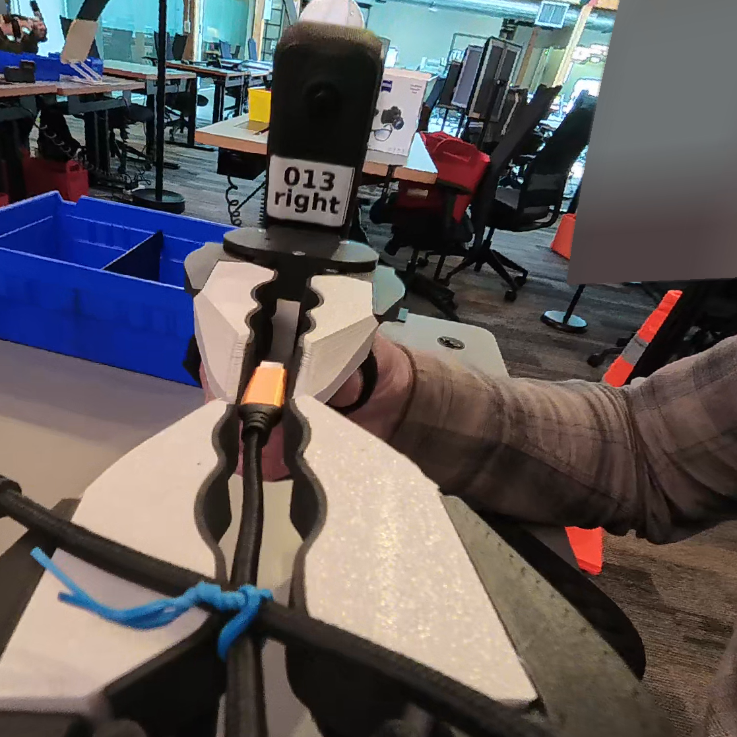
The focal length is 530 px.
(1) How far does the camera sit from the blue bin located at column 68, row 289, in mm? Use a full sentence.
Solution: The blue bin located at column 68, row 289 appears at a camera distance of 456 mm.
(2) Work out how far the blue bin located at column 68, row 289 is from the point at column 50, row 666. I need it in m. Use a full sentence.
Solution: The Euclidean distance from the blue bin located at column 68, row 289 to the point at column 50, row 666 measures 0.478 m.
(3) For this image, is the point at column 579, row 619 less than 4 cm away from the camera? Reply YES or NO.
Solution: NO
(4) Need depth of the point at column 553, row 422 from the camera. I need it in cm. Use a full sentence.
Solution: The camera sees the point at column 553, row 422 at a depth of 39.6 cm.
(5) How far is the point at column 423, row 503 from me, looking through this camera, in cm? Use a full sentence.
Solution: The point at column 423, row 503 has a depth from the camera of 9.4 cm.
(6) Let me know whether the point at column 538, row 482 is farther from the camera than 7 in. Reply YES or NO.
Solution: YES
